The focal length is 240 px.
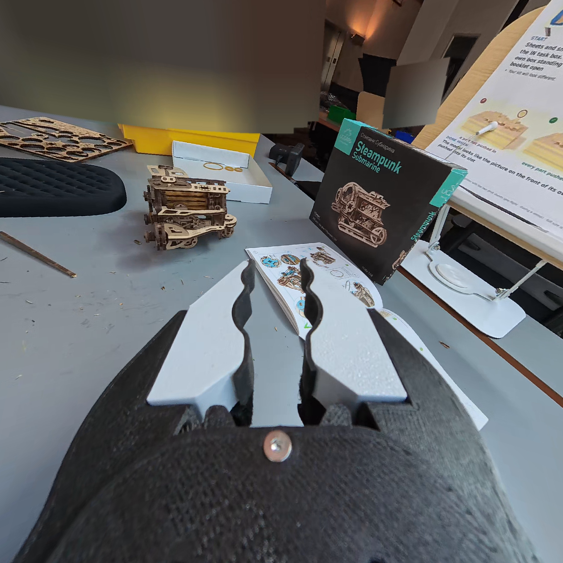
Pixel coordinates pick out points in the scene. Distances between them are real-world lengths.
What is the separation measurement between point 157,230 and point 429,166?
0.309m

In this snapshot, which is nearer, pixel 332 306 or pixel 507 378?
pixel 332 306

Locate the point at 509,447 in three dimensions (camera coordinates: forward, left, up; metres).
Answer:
(0.222, -0.214, -0.156)

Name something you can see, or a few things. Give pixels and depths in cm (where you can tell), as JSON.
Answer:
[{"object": "open booklet", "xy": [322, 268]}, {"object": "cut-out sheet", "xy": [57, 140], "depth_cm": 43.0}, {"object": "thin wooden stick", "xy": [36, 254], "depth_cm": 23.6}, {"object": "kit box", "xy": [381, 207], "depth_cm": 32.8}, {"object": "grey table", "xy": [91, 304], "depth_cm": 21.7}, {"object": "instruction board", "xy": [502, 146], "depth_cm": 30.5}]

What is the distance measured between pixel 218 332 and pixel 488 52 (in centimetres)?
51.6

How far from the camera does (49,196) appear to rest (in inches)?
11.09

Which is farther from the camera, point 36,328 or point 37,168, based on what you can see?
point 37,168

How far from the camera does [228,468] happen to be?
0.047 m

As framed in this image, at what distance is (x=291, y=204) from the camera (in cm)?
49.7

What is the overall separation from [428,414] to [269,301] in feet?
0.741

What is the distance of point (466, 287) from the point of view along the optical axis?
411mm

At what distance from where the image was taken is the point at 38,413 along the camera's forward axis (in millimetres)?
153

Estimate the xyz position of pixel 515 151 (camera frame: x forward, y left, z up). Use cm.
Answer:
(29.6, -29.4, 16.3)

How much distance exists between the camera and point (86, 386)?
17.0 cm

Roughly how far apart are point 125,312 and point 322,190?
0.355 m

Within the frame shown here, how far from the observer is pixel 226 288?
0.346 ft

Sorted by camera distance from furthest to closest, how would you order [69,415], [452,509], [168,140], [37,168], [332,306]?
1. [168,140]
2. [37,168]
3. [69,415]
4. [332,306]
5. [452,509]

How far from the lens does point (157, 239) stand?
0.820 feet
